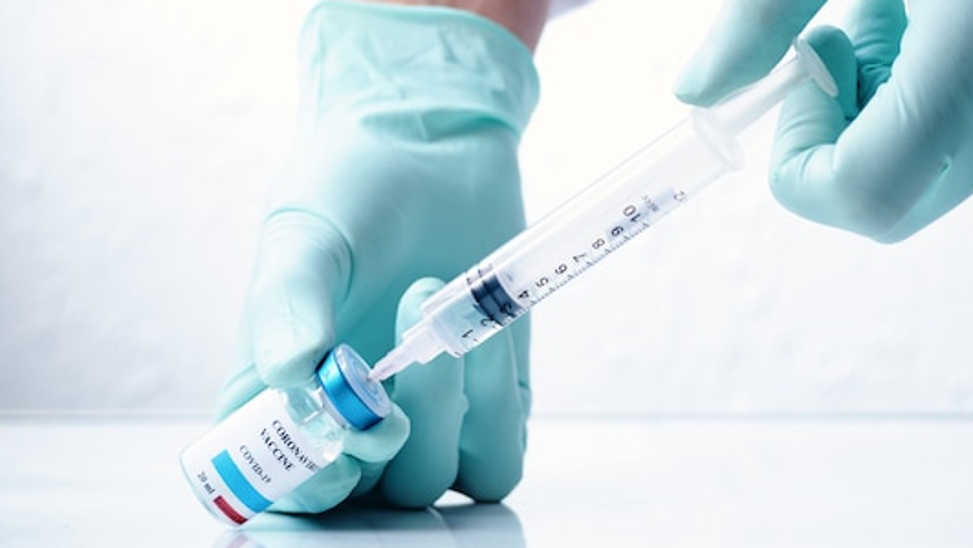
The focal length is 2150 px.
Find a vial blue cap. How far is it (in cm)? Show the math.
Location: (352, 387)
Edge pixels: (330, 350), (376, 422)
Size in the image = sqrt((376 - 330)^2 + (422 - 350)^2) = 85 px
Actual size ≈ 1.9 cm
Distance from the camera = focal length * actual size / size in the image = 2150 * 1.9 / 85 = 48.1 cm
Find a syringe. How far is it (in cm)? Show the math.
Location: (598, 219)
Edge pixels: (371, 376), (821, 61)
Size in the image = sqrt((821 - 371)^2 + (376 - 61)^2) = 549 px
Actual size ≈ 12.7 cm
Distance from the camera = focal length * actual size / size in the image = 2150 * 12.7 / 549 = 49.7 cm
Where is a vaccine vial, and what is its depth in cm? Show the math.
Location: (283, 438)
Edge pixels: (196, 495), (371, 378)
Size in the image = sqrt((371 - 196)^2 + (495 - 378)^2) = 211 px
Actual size ≈ 4.9 cm
Distance from the camera = focal length * actual size / size in the image = 2150 * 4.9 / 211 = 49.9 cm
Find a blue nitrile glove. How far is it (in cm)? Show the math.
Location: (394, 231)
Edge pixels: (391, 503), (402, 8)
Size in the image = sqrt((402 - 391)^2 + (503 - 8)^2) = 495 px
Actual size ≈ 13.5 cm
Distance from the camera = focal length * actual size / size in the image = 2150 * 13.5 / 495 = 58.6 cm
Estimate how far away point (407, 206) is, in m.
0.582
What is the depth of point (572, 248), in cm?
49.8
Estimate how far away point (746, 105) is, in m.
0.489
